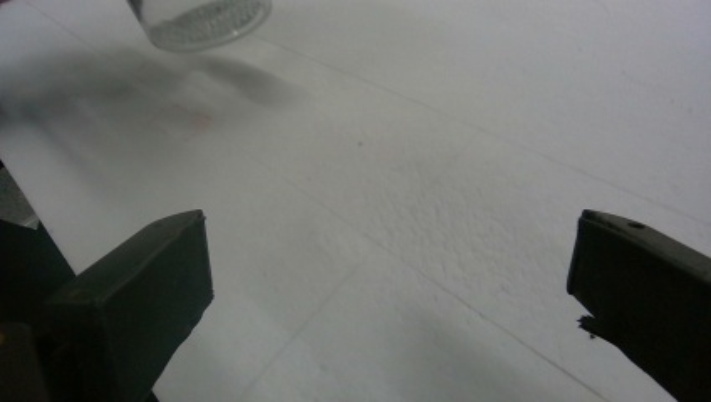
> If I'm looking through this camera, how far away is the tabletop at (470, 151)? Answer in a sentence.
From where the picture was taken, the tabletop at (470, 151) is about 202 millimetres away.
> Give me the range from the camera to point (539, 350). Tell me briefly.
Measured from the camera, point (539, 350) is 140 millimetres away.
> Could you estimate how much farther point (88, 213) is from the camera than point (282, 305)? Tell me briefly.
The range offset of point (88, 213) beyond point (282, 305) is 48 millimetres.
> need distance the tabletop at (470, 151) to point (428, 243)
Answer in a sentence.
The segment joining the tabletop at (470, 151) and point (428, 243) has a length of 63 millimetres.
> Depth reading at point (203, 61)? Tell me briefly.
Point (203, 61) lies at roughly 294 millimetres from the camera.
> Please report how much more distance separates the camera from point (540, 285) than from point (690, 312). Answer in a sentence.
Along the viewing axis, point (540, 285) lies beyond point (690, 312) by 92 millimetres.
> quick q: point (428, 243) under 300 millimetres from the cam?
yes
